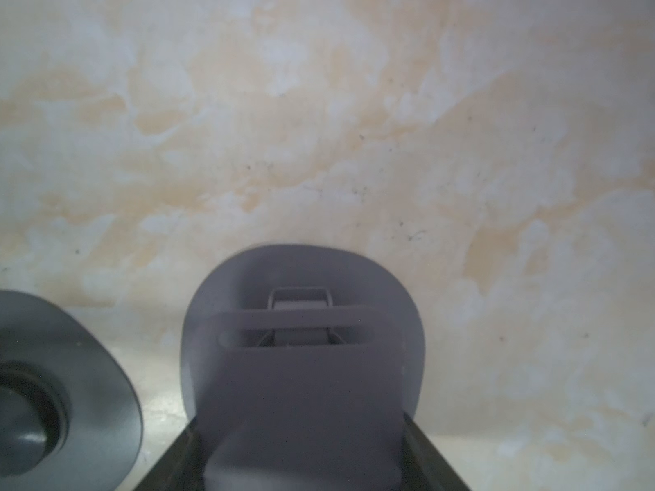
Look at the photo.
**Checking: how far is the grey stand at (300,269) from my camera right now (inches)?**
~3.5 inches

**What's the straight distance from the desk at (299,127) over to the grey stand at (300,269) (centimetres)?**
~4.1 centimetres

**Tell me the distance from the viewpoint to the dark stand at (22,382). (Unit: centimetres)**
~8.4 centimetres

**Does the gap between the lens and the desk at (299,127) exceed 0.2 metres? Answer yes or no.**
no

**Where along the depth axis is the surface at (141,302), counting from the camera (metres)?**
~0.087 metres

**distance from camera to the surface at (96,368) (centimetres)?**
~8.7 centimetres

